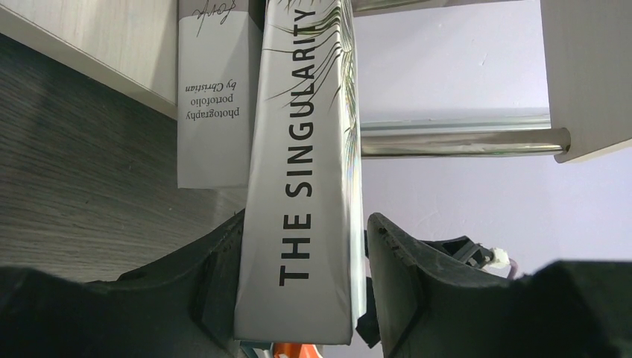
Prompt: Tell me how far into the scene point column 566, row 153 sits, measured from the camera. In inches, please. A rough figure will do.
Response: approximately 11 in

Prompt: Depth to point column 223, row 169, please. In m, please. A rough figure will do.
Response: approximately 0.16 m

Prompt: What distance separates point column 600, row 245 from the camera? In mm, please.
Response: approximately 590 mm

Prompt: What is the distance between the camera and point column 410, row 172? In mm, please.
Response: approximately 694 mm

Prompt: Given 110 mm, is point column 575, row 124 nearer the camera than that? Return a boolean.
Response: false

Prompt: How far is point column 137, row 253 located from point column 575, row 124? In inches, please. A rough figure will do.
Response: approximately 15 in

